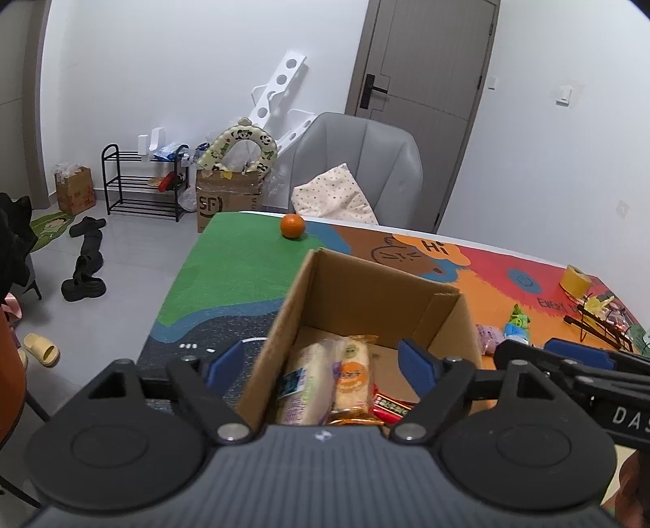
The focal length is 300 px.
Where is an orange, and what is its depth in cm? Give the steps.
Position in the image: (292, 224)
Endpoints: (280, 226), (306, 226)
Size in pixels = 306 − 280 = 26 px
Real size ≈ 4.3 cm
Distance = focal length × real size ÷ size in pixels = 300 × 4.3 ÷ 26 = 49.6 cm
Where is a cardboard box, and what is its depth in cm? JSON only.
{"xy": [339, 294], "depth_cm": 30.2}
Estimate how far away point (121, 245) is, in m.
1.561
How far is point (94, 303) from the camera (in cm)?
116.3
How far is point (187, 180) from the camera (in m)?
1.900
